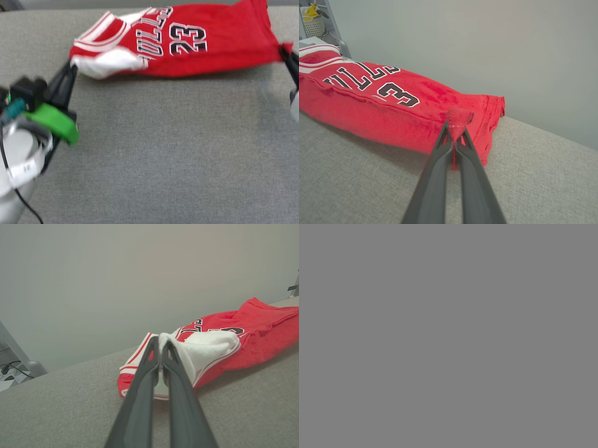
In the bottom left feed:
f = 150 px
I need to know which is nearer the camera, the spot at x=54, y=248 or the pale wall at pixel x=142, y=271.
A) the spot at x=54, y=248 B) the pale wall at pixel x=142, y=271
A)

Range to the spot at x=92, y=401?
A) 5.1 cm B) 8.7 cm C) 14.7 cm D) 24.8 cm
D)

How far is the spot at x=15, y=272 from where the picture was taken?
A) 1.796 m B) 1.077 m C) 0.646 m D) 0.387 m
D)

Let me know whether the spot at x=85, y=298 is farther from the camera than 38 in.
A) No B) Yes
A)

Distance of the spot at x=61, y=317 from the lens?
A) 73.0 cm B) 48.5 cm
B)

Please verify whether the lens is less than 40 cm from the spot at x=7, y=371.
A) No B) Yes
A)

